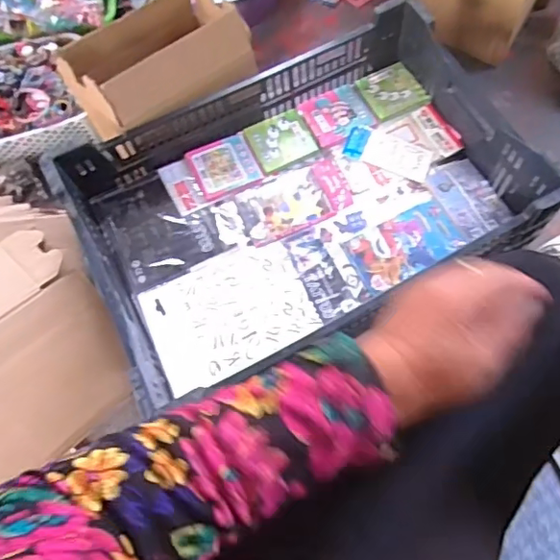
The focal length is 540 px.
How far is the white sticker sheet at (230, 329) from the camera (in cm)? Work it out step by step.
Edge pixels: (156, 352), (300, 280)
Real size: about 22.6 cm
Apparent size = sqrt((300 - 156)^2 + (352 - 280)^2) = 161 px
Depth = focal length * real size / apparent size = 540 * 22.6 / 161 = 75.8 cm
